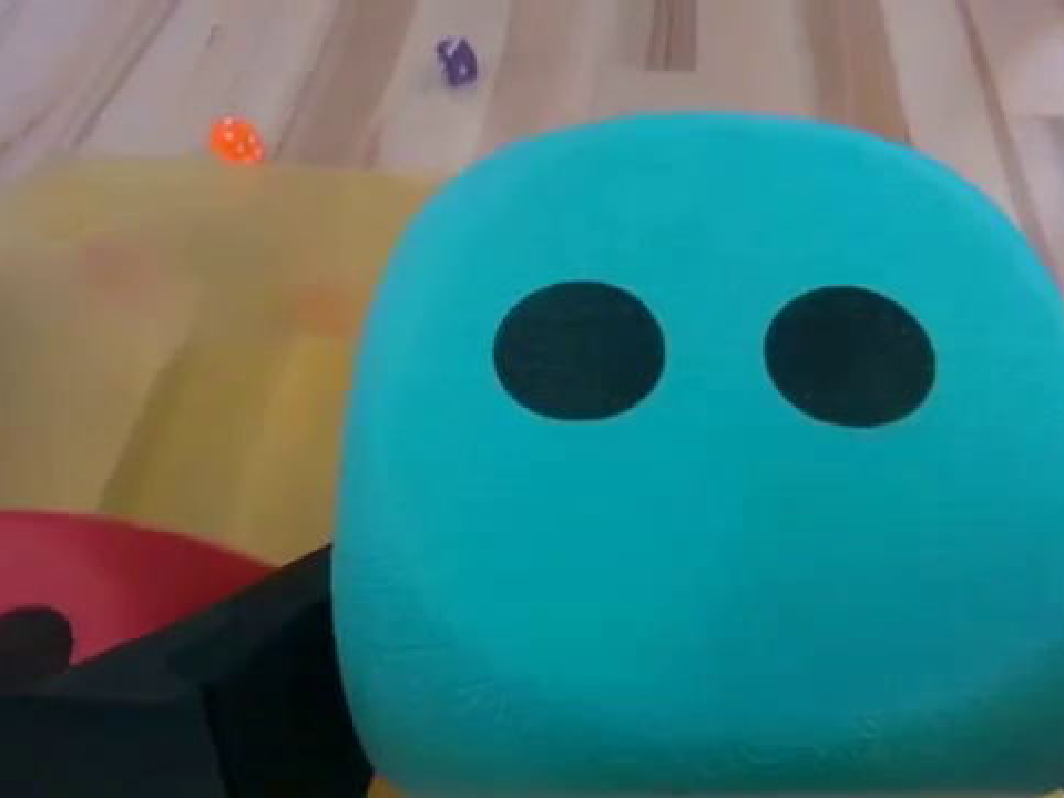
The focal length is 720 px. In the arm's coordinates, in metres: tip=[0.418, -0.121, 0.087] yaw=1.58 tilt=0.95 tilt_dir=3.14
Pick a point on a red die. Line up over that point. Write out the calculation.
Red die: pixel (60, 610)
Going straight down, the gripper lands at: (706, 530)
Gap right in the picture: about -0.104 m
Gap up in the picture: about -0.009 m
Picture right, in the arm's axes = (cos(yaw), sin(yaw)) = (cos(1.58), sin(1.58)) = (-0.009, 1.000)
Picture up, in the arm's axes = (-sin(yaw), cos(yaw)) = (-1.000, -0.009)
Move = gap right * picture right + gap up * picture up = -0.104 * (-0.009, 1.000) + (-0.009) * (-1.000, -0.009) = (0.010, -0.104) m
Target = tip + move = (0.418, -0.121) + (0.010, -0.104) = (0.428, -0.225) m
Distance to move = sqrt(0.010^2 + (-0.104)^2) = 0.104 m
Lined up already (within 0.02 m)? 0.104 >= 0.02, so no
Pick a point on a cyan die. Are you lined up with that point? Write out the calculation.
Cyan die: pixel (737, 464)
Going straight down, the gripper lands at: (706, 530)
Gap right in the picture: about -0.001 m
Gap up in the picture: about -0.010 m, ignoring height (the point only appears above the landing spot because of the viewpoint)
Picture right, in the arm's axes = (cos(yaw), sin(yaw)) = (cos(1.58), sin(1.58)) = (-0.009, 1.000)
Picture up, in the arm's axes = (-sin(yaw), cos(yaw)) = (-1.000, -0.009)
Move = gap right * picture right + gap up * picture up = -0.001 * (-0.009, 1.000) + (-0.010) * (-1.000, -0.009) = (0.010, -0.001) m
Target = tip + move = (0.418, -0.121) + (0.010, -0.001) = (0.428, -0.122) m
Distance to move = sqrt(0.010^2 + (-0.001)^2) = 0.010 m
Lined up (within 0.02 m)? 0.010 < 0.02, so yes
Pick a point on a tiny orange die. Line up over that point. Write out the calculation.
Tiny orange die: pixel (238, 145)
Going straight down, the gripper lands at: (706, 530)
Gap right in the picture: about -0.164 m
Gap up in the picture: about 0.192 m
Picture right, in the arm's axes = (cos(yaw), sin(yaw)) = (cos(1.58), sin(1.58)) = (-0.009, 1.000)
Picture up, in the arm's axes = (-sin(yaw), cos(yaw)) = (-1.000, -0.009)
Move = gap right * picture right + gap up * picture up = -0.164 * (-0.009, 1.000) + 0.192 * (-1.000, -0.009) = (-0.191, -0.166) m
Target = tip + move = (0.418, -0.121) + (-0.191, -0.166) = (0.227, -0.287) m
Distance to move = sqrt((-0.191)^2 + (-0.166)^2) = 0.253 m
Lined up already (within 0.02 m)? 0.253 >= 0.02, so no
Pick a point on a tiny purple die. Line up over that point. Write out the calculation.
Tiny purple die: pixel (455, 63)
Going straight down, the gripper lands at: (706, 530)
Gap right in the picture: about -0.088 m
Gap up in the picture: about 0.245 m
Picture right, in the arm's axes = (cos(yaw), sin(yaw)) = (cos(1.58), sin(1.58)) = (-0.009, 1.000)
Picture up, in the arm's axes = (-sin(yaw), cos(yaw)) = (-1.000, -0.009)
Move = gap right * picture right + gap up * picture up = -0.088 * (-0.009, 1.000) + 0.245 * (-1.000, -0.009) = (-0.244, -0.090) m
Target = tip + move = (0.418, -0.121) + (-0.244, -0.090) = (0.174, -0.211) m
Distance to move = sqrt((-0.244)^2 + (-0.090)^2) = 0.260 m
Lined up already (within 0.02 m)? 0.260 >= 0.02, so no
